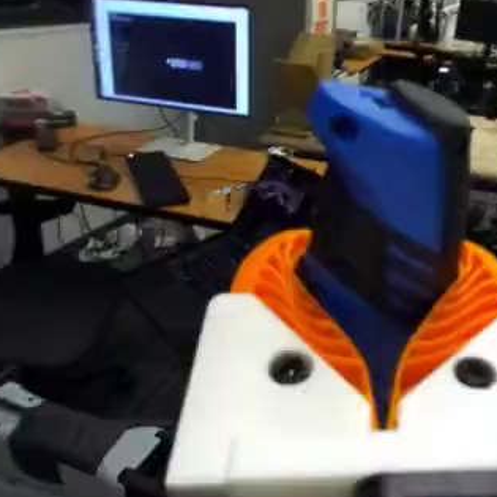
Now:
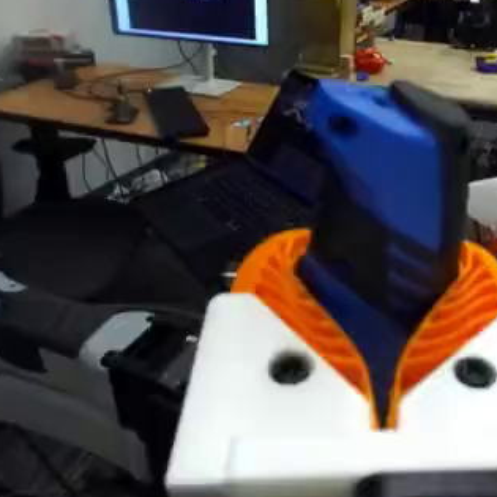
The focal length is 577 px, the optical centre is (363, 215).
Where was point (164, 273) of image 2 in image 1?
[137, 331]
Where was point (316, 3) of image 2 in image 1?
[294, 71]
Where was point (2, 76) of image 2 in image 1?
out of view
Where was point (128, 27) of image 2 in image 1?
[111, 93]
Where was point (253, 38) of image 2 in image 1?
[234, 108]
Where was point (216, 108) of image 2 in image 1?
[197, 174]
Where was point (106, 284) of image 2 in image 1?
[82, 351]
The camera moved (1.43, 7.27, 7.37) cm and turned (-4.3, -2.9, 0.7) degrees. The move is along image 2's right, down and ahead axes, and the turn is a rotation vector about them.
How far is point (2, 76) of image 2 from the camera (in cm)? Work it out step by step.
In image 1: out of view, so can't triangulate
Depth by eye ≈ 202.7 cm
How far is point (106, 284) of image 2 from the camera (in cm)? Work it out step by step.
In image 1: (82, 351)
Lens distortion: small
With the camera's turn undone = (82, 351) rotated by (4.3, 2.9, -0.7) degrees = (122, 307)
Parallax in y = 307 − 284 = 23 px
Pixels from centre = 307 − 215 = 92 px
Depth = (focal length × move down − pixels from centre × move ahead) / parallax = (577 × 7.27 − 92 × 7.37) / 23 = (4194.79 − 678.04) / 23 = 3516.75 / 23 = 152.9 cm
